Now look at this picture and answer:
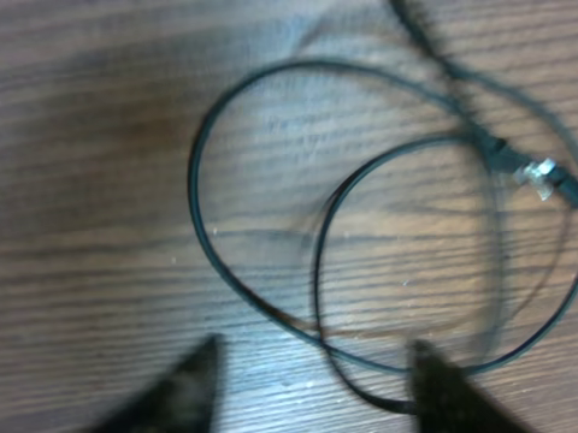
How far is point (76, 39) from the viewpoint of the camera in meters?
0.135

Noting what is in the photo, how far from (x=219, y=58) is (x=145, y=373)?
132 millimetres

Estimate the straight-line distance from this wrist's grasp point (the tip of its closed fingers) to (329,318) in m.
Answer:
0.085

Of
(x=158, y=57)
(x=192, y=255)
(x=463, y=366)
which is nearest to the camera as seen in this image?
(x=158, y=57)

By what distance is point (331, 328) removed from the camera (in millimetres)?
180

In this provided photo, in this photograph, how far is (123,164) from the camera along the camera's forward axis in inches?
5.80

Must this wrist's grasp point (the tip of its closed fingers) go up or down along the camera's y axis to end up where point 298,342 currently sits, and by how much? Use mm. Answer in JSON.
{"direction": "down", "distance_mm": 24}

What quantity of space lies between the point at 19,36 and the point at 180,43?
0.049 meters

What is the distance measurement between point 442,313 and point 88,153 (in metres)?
0.169

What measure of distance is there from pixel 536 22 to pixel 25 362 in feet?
0.824

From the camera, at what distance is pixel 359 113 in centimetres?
15.6

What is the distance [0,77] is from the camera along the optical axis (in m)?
0.135

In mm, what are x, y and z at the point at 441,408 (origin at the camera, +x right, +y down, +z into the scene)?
(26, 33, 65)

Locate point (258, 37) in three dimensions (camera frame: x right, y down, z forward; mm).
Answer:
(-11, -65, 143)

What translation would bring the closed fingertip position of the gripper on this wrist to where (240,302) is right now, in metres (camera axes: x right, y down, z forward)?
(-0.028, 0.003, 0.074)

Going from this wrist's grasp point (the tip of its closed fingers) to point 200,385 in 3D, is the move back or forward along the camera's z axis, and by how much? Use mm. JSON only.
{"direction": "back", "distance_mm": 20}

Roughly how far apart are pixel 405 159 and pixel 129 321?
0.132 metres

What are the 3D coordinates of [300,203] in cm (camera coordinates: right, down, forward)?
(0.5, -0.5, 16.2)

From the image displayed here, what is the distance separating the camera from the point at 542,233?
0.186 metres

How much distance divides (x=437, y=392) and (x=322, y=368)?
0.125m

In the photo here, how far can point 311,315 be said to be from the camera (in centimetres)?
17.7

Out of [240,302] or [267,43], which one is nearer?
[267,43]

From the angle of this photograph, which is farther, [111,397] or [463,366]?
[463,366]

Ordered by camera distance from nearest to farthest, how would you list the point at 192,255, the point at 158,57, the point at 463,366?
the point at 158,57
the point at 192,255
the point at 463,366

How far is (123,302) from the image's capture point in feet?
0.529

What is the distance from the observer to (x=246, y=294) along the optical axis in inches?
6.63
